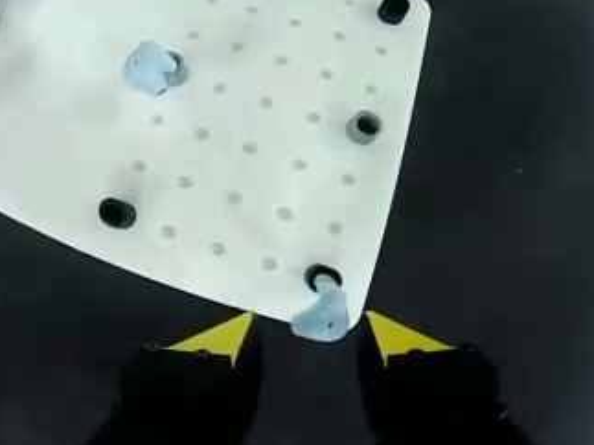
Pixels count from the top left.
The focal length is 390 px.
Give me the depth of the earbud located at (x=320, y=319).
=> The camera is 4.6 inches from the earbud located at (x=320, y=319).
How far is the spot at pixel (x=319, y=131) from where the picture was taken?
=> It's roughly 5.9 inches from the lens.
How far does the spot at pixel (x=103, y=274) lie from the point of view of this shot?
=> Roughly 5.6 inches from the viewpoint.
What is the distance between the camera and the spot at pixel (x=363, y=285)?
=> It's 6.0 inches away.
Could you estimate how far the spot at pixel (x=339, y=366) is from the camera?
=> It's about 6.0 inches away.
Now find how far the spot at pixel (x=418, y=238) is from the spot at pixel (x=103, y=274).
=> It comes to 5.1 inches.
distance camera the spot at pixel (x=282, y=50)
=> Its depth is about 5.9 inches.
